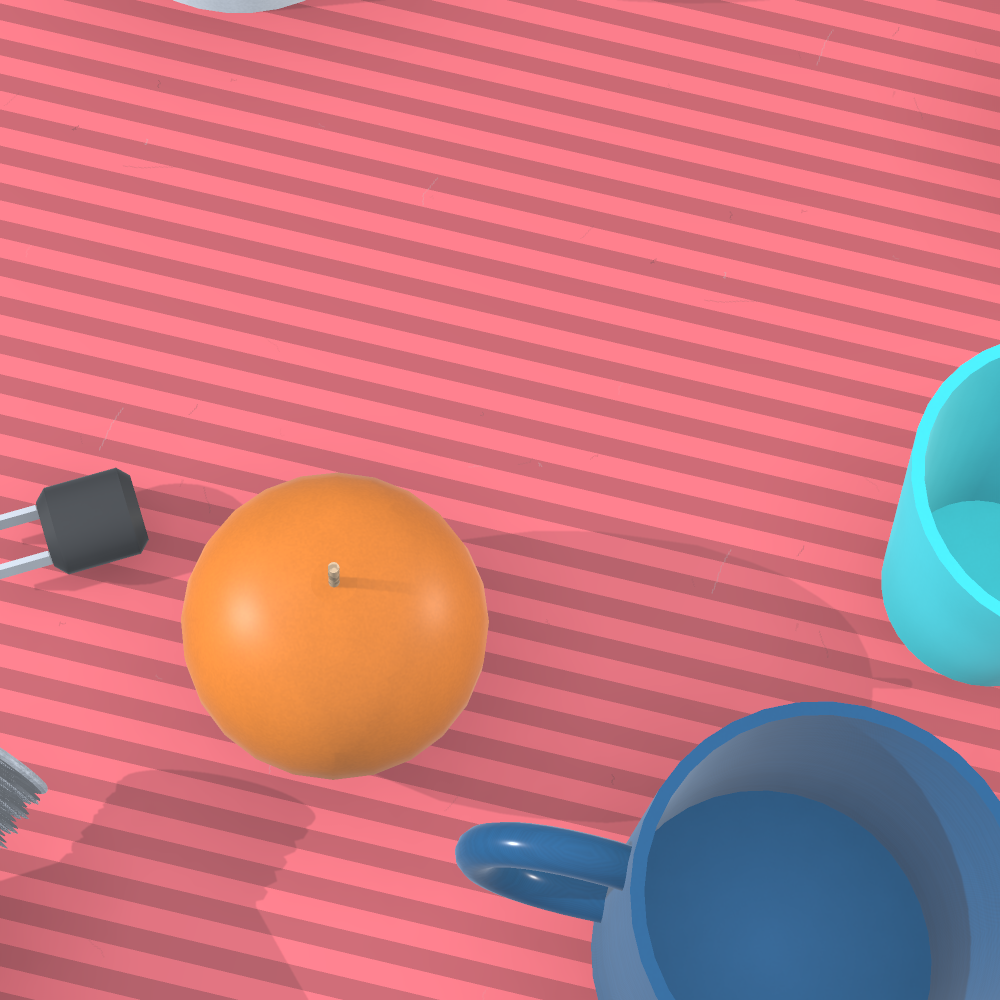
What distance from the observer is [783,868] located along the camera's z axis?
51.4 centimetres

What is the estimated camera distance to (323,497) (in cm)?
48.0

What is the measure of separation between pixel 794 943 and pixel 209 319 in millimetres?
222

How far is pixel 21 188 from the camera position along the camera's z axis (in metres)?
0.570

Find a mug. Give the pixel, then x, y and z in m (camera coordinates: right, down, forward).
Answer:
[781,868], at (0.069, 0.090, 0.514)

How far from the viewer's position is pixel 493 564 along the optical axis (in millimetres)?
541

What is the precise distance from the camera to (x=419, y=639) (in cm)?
46.9

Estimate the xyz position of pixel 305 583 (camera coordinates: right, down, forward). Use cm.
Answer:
(-4.3, 1.9, 46.6)

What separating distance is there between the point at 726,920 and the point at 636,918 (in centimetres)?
8.2

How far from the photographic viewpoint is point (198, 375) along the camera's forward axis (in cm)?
55.4

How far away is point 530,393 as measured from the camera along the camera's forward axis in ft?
1.831

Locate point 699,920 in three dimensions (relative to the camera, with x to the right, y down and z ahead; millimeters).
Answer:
(48, 102, 508)

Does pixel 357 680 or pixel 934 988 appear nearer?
pixel 357 680

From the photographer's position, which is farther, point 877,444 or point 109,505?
point 877,444

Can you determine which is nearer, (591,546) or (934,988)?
(934,988)

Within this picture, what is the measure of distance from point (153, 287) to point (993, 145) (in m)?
0.239

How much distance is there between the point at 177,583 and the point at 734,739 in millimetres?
159

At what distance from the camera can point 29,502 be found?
53.9cm
